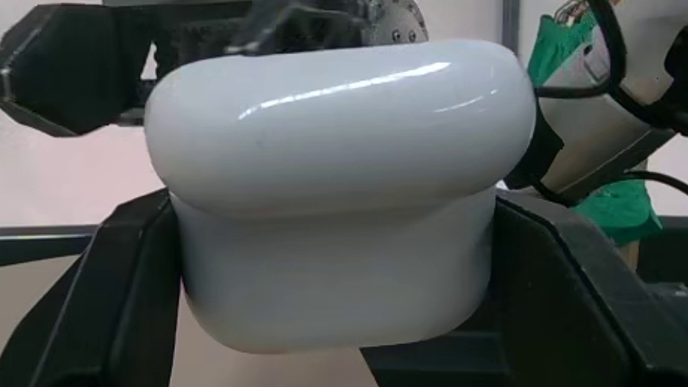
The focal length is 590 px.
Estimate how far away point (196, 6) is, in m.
0.164
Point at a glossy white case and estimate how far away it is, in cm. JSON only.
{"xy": [330, 177], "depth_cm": 7.6}
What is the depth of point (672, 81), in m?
0.288
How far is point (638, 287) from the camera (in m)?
0.067
